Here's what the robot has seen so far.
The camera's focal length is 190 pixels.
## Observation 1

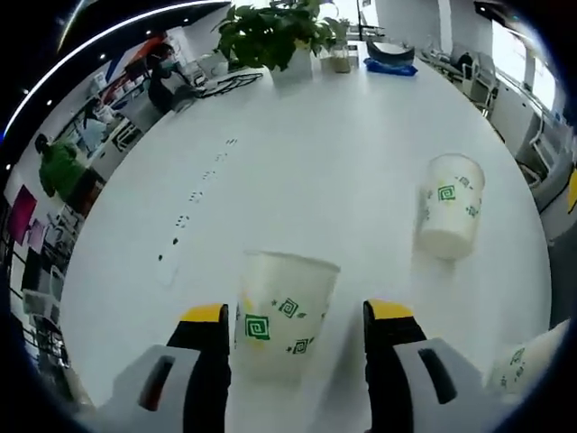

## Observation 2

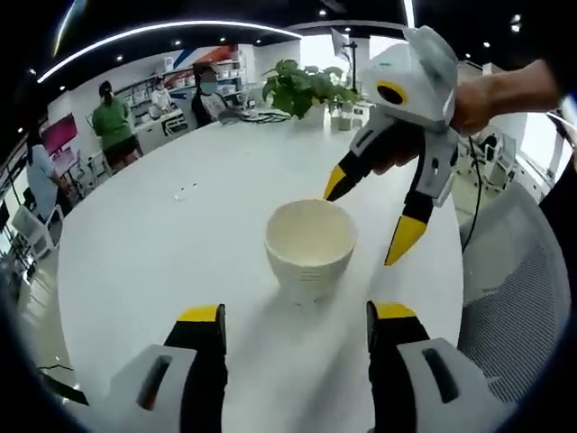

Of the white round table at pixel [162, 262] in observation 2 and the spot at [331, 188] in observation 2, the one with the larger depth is the white round table at pixel [162, 262] in observation 2.
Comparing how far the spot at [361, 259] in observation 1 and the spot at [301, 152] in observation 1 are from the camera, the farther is the spot at [301, 152] in observation 1.
